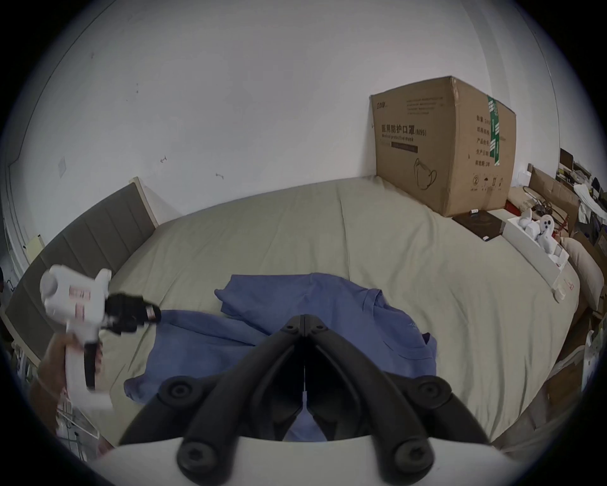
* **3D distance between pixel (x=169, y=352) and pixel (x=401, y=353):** 413 millimeters
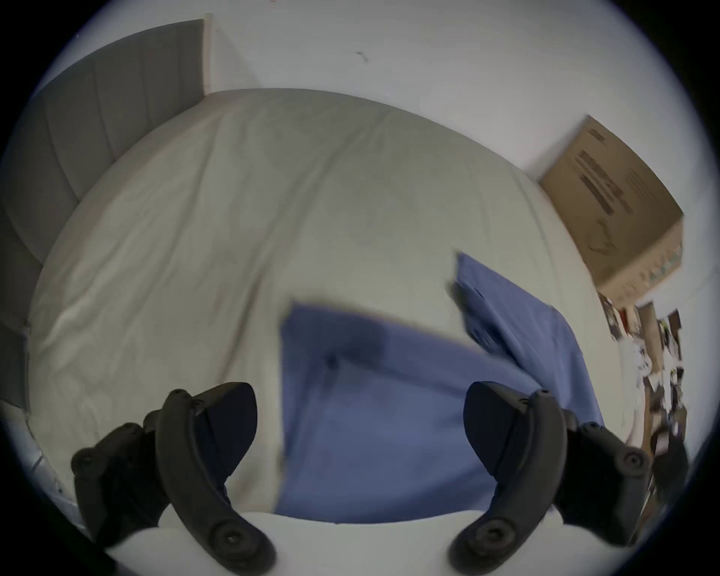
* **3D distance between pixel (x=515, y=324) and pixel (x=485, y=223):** 182 millimeters
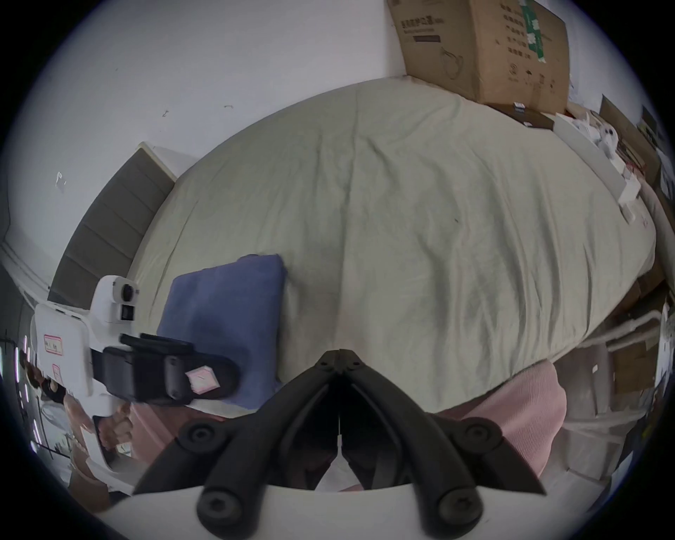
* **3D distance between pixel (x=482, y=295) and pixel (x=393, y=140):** 321 millimeters
